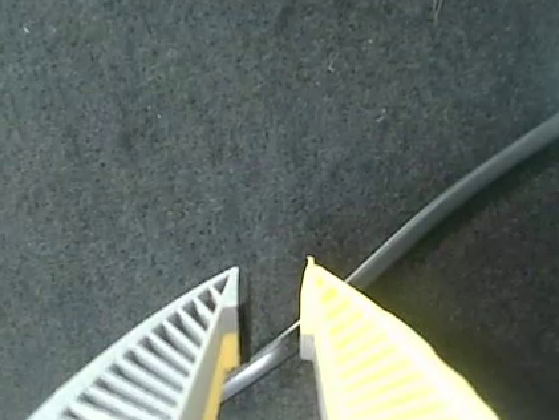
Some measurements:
Which one is closer to the lens, the spot at pixel (428, 202) or the spot at pixel (80, 294), in this image? Answer in a sentence. Between the spot at pixel (428, 202) and the spot at pixel (80, 294), the lens is nearest to the spot at pixel (428, 202).
Tell me: the spot at pixel (422, 394) or the spot at pixel (321, 170), which is nearer the camera? Answer in a sentence. Comparing the spot at pixel (422, 394) with the spot at pixel (321, 170), the nearer to the camera is the spot at pixel (422, 394).
Would you say the spot at pixel (136, 197) lies more than 30 centimeters from where the camera is? Yes or no? No.
